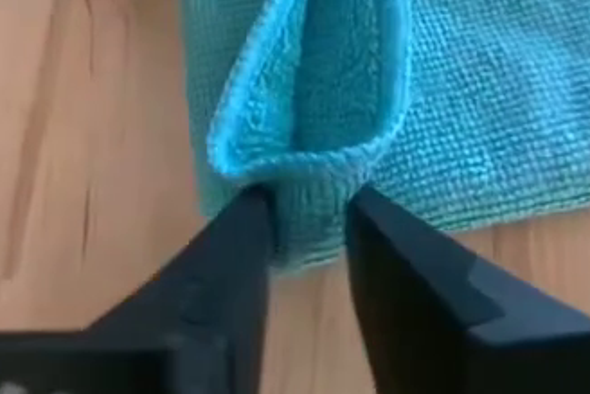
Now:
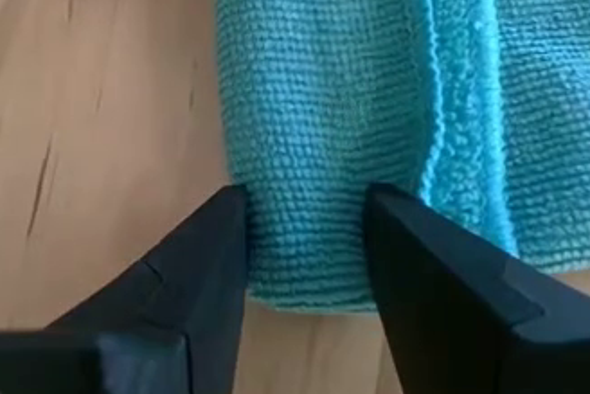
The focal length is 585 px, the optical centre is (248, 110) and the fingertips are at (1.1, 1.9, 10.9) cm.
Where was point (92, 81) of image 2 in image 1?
[115, 121]
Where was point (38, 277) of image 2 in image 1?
[93, 285]
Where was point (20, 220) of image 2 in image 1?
[75, 240]
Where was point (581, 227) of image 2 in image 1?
[514, 182]
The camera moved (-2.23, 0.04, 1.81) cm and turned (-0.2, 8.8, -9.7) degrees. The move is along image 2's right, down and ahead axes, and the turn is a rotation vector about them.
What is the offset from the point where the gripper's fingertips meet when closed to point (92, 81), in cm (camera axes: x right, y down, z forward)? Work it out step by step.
Same point in image 1: (115, 121)
Lens distortion: small
Corrected for the turn = (115, 121) rotated by (0.2, -8.8, 9.7) degrees = (17, 88)
Parallax in x = 17 − 92 = -75 px
Pixels from centre = 17 − 248 = -231 px
Depth = (focal length × move right − pixels from centre × move ahead) / parallax = (585 × (-2.23) − (-231) × 1.81) / (-75) = (-1304.55 − (-418.11)) / (-75) = -886.44 / (-75) = 11.8 cm
Right of the camera = (x − centre x) × depth / focal length = (92 − 248) × 11.8 / 585 = -3.1 cm
Down from the camera = (y − centre y) × depth / focal length = (81 − 110) × 11.8 / 585 = -0.6 cm
Offset = (right, down, depth) − fingertips = (-3.1, -0.6, 11.8) − (1.1, 1.9, 10.9) = (-4.2, -2.5, 0.9) cm
Between the fingers? no
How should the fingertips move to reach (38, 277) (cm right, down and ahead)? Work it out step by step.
Same point in image 1: (93, 285)
Lens distortion: small
Corrected for the turn = (93, 285) rotated by (0.2, -8.8, 9.7) degrees = (-37, 255)
Parallax in x = -37 − 38 = -75 px
Pixels from centre = -37 − 248 = -285 px
Depth = (focal length × move right − pixels from centre × move ahead) / parallax = (585 × (-2.23) − (-285) × 1.81) / (-75) = (-1304.55 − (-515.85)) / (-75) = -788.7 / (-75) = 10.5 cm
Right of the camera = (x − centre x) × depth / focal length = (38 − 248) × 10.5 / 585 = -3.8 cm
Down from the camera = (y − centre y) × depth / focal length = (277 − 110) × 10.5 / 585 = 3.0 cm
Offset = (right, down, depth) − fingertips = (-3.8, 3.0, 10.5) − (1.1, 1.9, 10.9) = (-4.9, 1.1, -0.4) cm
Between the fingers? maybe
